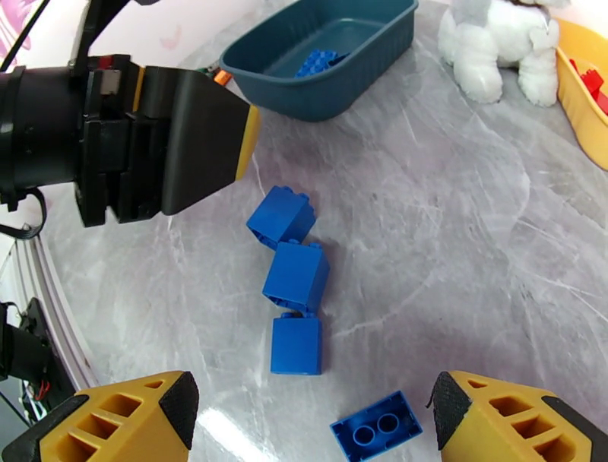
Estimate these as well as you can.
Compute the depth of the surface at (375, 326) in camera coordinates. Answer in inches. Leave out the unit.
8.3
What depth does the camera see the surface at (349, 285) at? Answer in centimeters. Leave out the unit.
22.7
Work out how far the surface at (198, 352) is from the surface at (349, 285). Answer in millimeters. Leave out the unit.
129
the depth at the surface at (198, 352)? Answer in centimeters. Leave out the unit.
22.8
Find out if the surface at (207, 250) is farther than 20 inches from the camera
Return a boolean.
false
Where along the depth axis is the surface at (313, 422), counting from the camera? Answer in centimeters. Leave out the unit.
18.8
